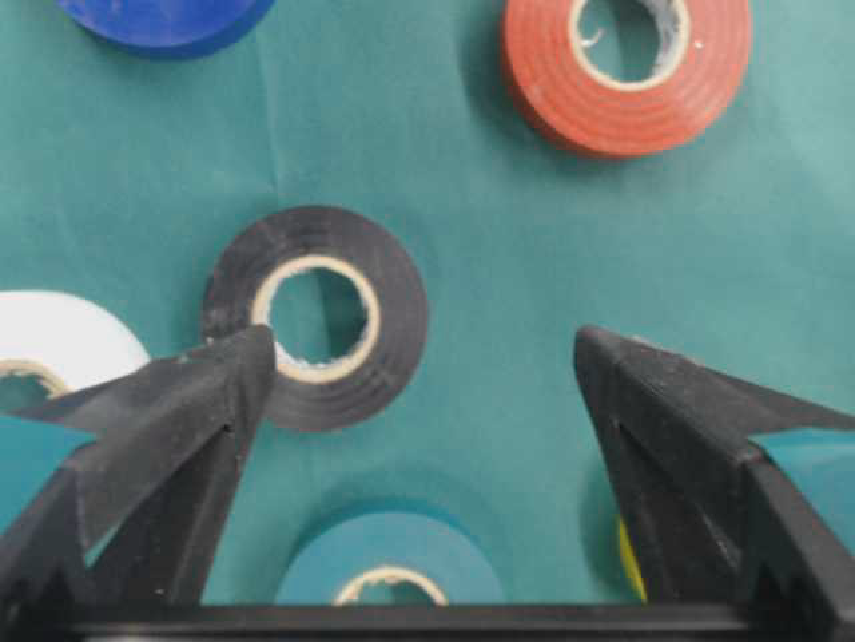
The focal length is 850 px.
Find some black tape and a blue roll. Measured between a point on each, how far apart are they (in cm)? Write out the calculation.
Black tape: pixel (334, 233), depth ≈ 25.5 cm
Blue roll: pixel (390, 547), depth ≈ 26.1 cm
Gap in the image plane ≈ 9.7 cm
Depth gap = 26.1 - 25.5 = 0.6 cm
Total distance = √(gap in the image plane² + depth gap²) = √(9.7² + 0.6²) = 9.7 cm
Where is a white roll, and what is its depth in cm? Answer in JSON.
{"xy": [58, 337], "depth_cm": 24.9}
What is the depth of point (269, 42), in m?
0.269
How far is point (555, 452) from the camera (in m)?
0.280
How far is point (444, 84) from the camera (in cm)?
27.3
